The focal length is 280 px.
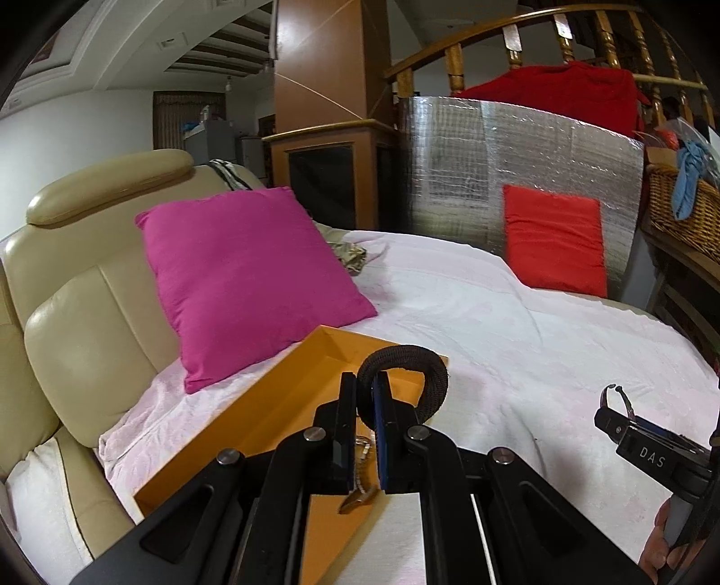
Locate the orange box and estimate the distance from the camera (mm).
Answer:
[252,405], 317 mm

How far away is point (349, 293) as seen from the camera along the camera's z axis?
55.2cm

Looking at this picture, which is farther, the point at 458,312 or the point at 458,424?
the point at 458,312

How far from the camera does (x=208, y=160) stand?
3.108 metres

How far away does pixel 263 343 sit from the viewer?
42.8 centimetres

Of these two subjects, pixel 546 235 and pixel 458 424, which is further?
pixel 546 235

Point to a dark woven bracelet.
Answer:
(407,360)

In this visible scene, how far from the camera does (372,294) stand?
0.664 m

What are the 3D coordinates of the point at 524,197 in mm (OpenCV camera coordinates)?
(592, -401, 805)

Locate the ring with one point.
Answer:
[407,383]

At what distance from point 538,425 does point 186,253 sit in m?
0.592

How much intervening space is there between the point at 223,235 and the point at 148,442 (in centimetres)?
36.5

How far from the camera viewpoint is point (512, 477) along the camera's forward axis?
0.175ft

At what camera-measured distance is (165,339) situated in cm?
41.3

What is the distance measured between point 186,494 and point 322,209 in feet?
3.395

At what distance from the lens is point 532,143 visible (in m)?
0.724

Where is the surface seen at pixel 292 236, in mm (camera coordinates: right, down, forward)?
(-129, -141, 510)

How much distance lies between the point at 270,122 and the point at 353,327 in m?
5.257

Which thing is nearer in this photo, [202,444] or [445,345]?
[202,444]

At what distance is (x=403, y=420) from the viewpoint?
8.8 centimetres
